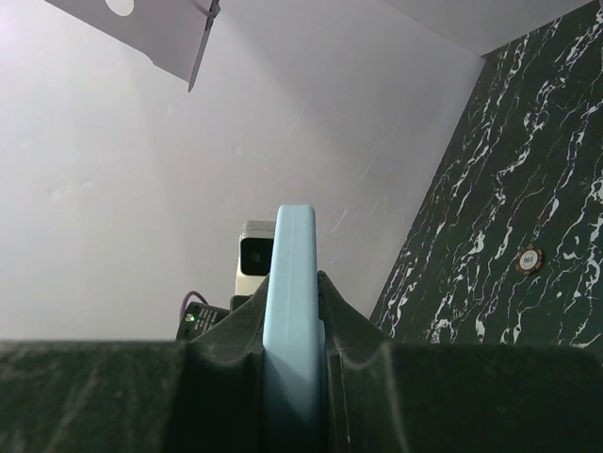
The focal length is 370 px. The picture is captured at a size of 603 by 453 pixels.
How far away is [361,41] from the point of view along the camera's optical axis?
0.80 meters

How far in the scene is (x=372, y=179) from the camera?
84.5 cm

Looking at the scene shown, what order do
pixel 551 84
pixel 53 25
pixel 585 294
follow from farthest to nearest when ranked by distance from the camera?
pixel 53 25 > pixel 551 84 > pixel 585 294

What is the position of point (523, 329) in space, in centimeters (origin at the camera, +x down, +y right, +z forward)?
(12.2, 27.2, 44.9)

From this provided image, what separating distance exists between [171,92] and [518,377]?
0.83m

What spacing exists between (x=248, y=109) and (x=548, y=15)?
575mm

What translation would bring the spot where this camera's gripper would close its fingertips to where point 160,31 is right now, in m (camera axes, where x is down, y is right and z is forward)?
(-0.144, -0.087, 0.080)

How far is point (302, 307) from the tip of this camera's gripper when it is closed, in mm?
67

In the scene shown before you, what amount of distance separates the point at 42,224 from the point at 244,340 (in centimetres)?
84.1

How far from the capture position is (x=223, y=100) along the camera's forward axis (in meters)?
0.77

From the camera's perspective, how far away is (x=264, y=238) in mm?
285

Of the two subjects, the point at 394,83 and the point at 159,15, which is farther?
the point at 394,83

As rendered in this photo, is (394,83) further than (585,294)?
Yes

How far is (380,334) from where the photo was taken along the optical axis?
0.09 meters

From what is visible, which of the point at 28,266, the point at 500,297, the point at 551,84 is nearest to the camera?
the point at 500,297

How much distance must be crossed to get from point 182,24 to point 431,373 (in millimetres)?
237

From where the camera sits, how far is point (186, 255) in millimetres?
800

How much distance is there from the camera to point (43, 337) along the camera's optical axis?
77.5cm

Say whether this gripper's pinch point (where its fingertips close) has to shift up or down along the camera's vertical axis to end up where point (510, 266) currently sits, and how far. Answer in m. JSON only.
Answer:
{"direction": "down", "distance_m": 0.031}

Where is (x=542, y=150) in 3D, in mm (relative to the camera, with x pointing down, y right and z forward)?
(-117, 354, 538)

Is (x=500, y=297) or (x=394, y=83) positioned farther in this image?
(x=394, y=83)

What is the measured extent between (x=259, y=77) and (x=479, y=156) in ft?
1.53

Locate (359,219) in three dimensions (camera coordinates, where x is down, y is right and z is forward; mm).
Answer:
(-25, 132, 852)

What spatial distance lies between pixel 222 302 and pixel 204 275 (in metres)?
0.07

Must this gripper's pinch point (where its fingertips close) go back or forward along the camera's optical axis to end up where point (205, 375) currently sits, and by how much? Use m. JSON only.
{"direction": "back", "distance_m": 0.105}

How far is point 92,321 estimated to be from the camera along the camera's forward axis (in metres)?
0.79

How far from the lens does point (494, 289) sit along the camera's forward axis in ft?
1.71
